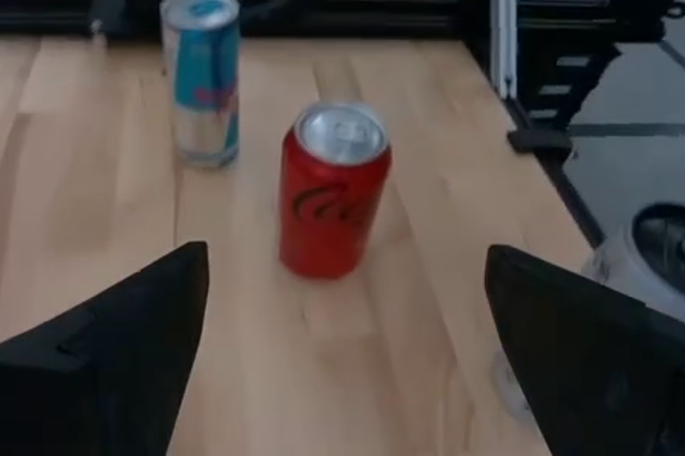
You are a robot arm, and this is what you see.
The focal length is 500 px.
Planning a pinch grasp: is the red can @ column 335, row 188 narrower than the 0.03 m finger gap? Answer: No.
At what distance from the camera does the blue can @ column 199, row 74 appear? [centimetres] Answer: The camera is 35 cm from the blue can @ column 199, row 74.
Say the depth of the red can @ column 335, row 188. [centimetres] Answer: 28 cm.
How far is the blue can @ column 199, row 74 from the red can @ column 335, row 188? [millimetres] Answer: 140 mm
